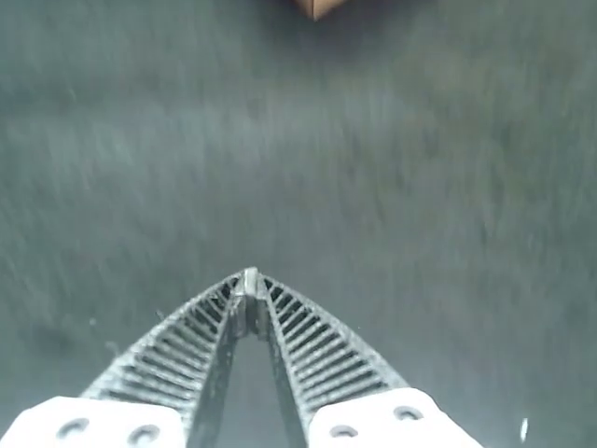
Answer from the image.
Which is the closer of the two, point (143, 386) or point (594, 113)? Point (143, 386).
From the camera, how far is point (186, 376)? ~8.7 cm.
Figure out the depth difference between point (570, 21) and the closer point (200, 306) ~7.3 cm.
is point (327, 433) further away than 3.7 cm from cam Yes.
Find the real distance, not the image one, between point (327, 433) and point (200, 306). ~4.8 cm.
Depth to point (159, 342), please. ~9.4 cm.
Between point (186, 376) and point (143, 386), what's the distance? ~0.8 cm.
